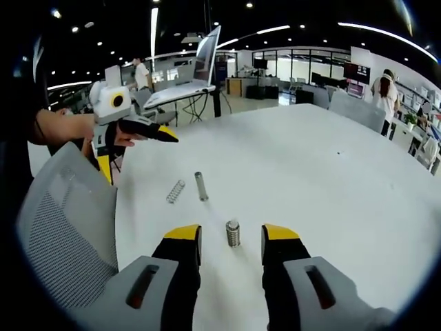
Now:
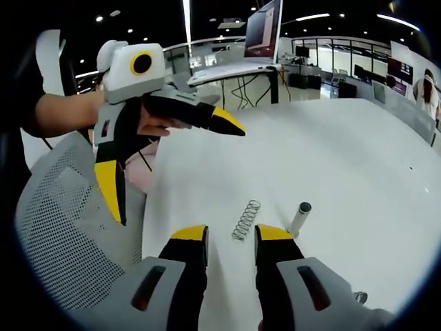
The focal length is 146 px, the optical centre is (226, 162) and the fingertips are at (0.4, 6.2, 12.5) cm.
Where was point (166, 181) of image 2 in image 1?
[132, 179]
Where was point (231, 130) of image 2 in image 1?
[170, 139]
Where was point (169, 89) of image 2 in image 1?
[133, 114]
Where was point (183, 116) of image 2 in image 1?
[142, 132]
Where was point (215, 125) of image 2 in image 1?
[160, 137]
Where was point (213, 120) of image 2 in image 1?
[159, 133]
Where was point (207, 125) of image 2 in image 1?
[156, 137]
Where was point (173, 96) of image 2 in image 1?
[136, 119]
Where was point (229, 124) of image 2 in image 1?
[168, 135]
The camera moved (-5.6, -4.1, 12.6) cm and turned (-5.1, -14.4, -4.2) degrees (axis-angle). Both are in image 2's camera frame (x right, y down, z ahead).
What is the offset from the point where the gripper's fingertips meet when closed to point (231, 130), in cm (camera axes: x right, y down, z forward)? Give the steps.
Same point in image 1: (170, 139)
Lens distortion: too large to triangulate
Estimated depth ≈ 17.1 cm
Right of the camera = (x - centre x) × depth / focal length = (231 - 226) × 17.1 / 146 = 0.6 cm
Down from the camera = (y - centre y) × depth / focal length = (130 - 162) × 17.1 / 146 = -3.7 cm
Offset = (right, down, depth) - fingertips = (0.6, -3.7, 17.1) - (0.4, 6.2, 12.5) = (0.2, -9.9, 4.6) cm
Would the fingertips close on that exact spot? no
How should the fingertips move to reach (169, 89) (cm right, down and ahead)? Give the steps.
Same point in image 1: (133, 114)
Lens distortion: too large to triangulate
Estimated depth ≈ 16.6 cm
Right of the camera ≈ -7.7 cm
Down from the camera ≈ -9.8 cm
Offset = (right, down, depth) - fingertips = (-7.7, -9.8, 16.6) - (0.4, 6.2, 12.5) = (-8.1, -16.0, 4.1) cm
Would the fingertips close on that exact spot? no
